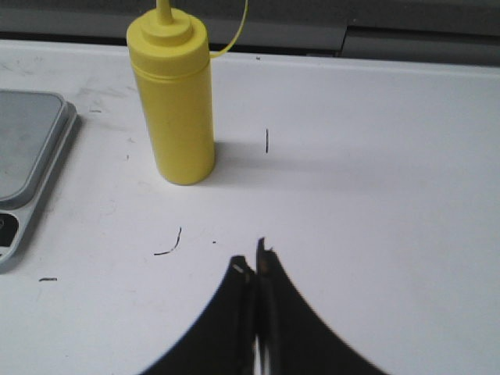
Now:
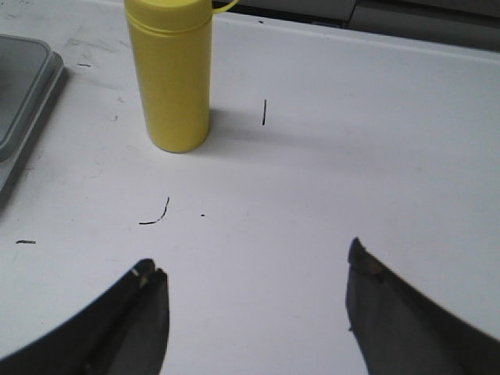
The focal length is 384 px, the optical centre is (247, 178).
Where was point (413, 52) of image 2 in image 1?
[405, 74]
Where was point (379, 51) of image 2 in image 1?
[372, 75]
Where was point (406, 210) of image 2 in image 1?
[411, 225]
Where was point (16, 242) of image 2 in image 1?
[39, 280]
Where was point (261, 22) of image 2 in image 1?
[258, 58]
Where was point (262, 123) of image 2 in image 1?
[266, 151]
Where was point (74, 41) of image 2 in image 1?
[86, 90]
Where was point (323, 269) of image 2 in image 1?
[333, 287]
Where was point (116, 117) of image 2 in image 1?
[128, 157]
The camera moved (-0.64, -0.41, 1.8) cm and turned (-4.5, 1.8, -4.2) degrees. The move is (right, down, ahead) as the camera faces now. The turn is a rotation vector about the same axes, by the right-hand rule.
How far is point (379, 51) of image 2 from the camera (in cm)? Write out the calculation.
Match in image 1: (372, 75)
Lens distortion: small
Corrected for the turn = (372, 75) rotated by (4.5, -1.8, 4.2) degrees = (370, 52)
Disparity in x = 370 - 379 = -9 px, too small to triangulate
Estimated depth ≈ 51.0 cm
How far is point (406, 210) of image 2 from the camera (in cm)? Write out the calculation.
Match in image 1: (411, 225)
Lens distortion: small
Corrected for the turn = (411, 225) rotated by (4.5, -1.8, 4.2) degrees = (393, 205)
Disparity in x = 393 - 406 = -13 px
Pixels from centre = 393 - 247 = 146 px
Depth = (focal length × move right - pixels from centre × move ahead) / disparity = (384 × (-0.64) - 146 × 1.8) / (-13) = (-245.76 - 262.8) / (-13) = -508.56 / (-13) = 39.1 cm
